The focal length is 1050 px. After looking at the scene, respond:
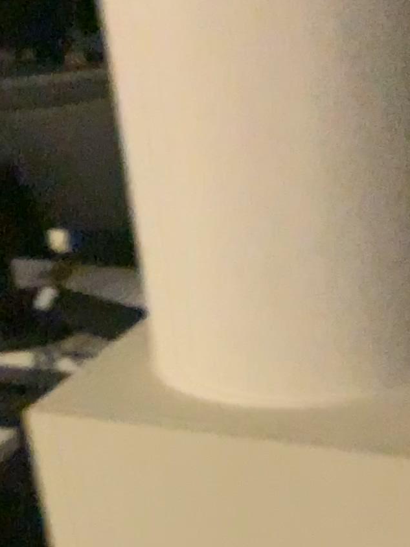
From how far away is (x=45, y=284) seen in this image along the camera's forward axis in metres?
1.91

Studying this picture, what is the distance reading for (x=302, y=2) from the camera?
91 centimetres

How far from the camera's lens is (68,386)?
1161 mm

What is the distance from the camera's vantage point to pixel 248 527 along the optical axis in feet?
3.35

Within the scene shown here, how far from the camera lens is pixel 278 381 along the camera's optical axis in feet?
3.40

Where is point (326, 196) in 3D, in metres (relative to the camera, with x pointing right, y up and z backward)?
(0.11, 0.07, -0.97)

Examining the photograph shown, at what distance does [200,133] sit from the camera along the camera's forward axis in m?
0.97

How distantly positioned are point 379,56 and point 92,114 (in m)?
0.86

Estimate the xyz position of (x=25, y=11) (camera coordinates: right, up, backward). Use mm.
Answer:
(-843, 1220, -4979)

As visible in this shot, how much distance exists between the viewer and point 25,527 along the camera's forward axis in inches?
79.2

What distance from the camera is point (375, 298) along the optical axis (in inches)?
40.1

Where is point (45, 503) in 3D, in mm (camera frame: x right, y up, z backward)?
(-179, -256, -1150)

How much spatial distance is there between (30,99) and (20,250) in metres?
0.30

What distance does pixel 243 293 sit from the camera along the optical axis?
1010 millimetres
